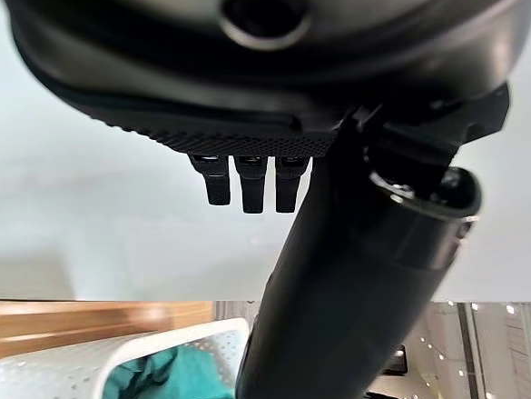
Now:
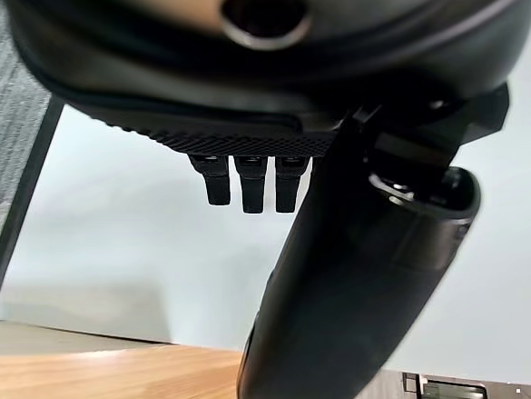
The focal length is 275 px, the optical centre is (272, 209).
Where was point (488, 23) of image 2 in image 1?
on the gripper
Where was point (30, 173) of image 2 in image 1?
out of view
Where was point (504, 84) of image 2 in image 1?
on the gripper
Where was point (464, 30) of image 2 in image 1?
on the gripper
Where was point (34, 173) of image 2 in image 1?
out of view
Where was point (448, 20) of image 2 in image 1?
on the gripper
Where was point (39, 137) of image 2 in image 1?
out of view
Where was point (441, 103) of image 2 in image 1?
on the gripper
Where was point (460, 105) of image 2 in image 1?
on the gripper
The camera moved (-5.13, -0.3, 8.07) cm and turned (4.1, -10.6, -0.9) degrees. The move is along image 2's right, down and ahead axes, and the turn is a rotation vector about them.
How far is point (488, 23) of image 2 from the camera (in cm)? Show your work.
Same point in image 1: it moves with the camera, so can't triangulate
Depth by eye ≈ 4.8 cm
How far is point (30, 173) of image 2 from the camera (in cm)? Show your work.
Same point in image 1: out of view, so can't triangulate
Depth by eye ≈ 55.7 cm
